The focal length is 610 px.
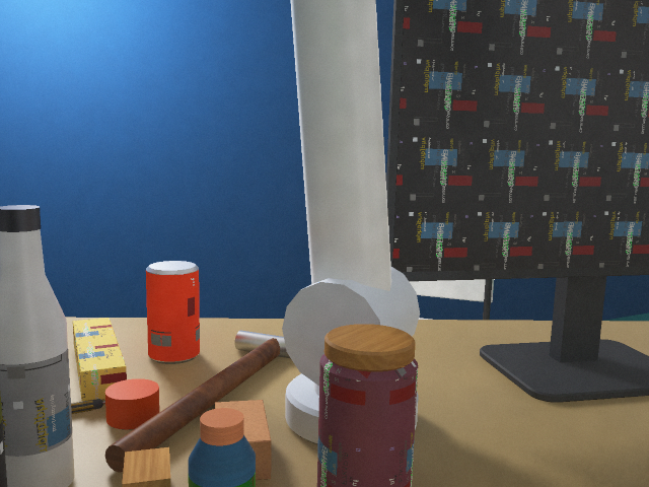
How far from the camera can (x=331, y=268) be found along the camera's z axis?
57.7 cm

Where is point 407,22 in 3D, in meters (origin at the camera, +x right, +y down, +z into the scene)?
(0.089, -0.238, 0.659)

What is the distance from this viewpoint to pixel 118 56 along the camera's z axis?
2.60 m

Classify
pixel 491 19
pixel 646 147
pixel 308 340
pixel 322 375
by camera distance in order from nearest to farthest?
pixel 322 375 → pixel 308 340 → pixel 491 19 → pixel 646 147

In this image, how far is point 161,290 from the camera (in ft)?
2.48

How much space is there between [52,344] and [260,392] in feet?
0.91

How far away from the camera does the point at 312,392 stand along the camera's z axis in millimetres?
619

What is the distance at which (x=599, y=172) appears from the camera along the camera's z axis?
29.12 inches

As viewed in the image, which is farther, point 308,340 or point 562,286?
point 562,286

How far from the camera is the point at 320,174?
0.57 metres

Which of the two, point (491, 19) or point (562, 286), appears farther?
point (562, 286)

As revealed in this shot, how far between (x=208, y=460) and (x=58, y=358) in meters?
0.16

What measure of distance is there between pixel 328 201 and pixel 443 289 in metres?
2.10

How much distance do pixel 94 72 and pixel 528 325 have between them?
2.21 metres

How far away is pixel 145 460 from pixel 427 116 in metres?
0.45

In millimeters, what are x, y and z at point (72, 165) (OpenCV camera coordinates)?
(-1066, -328, 2587)

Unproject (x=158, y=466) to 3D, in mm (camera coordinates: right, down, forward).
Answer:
(-132, 177, 487)

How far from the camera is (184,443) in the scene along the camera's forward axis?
580 mm

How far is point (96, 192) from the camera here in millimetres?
2648

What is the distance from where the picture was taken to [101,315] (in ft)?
9.01

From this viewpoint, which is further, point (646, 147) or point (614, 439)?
point (646, 147)

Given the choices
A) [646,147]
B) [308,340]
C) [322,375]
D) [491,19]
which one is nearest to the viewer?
[322,375]

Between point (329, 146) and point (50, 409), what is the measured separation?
0.32 m
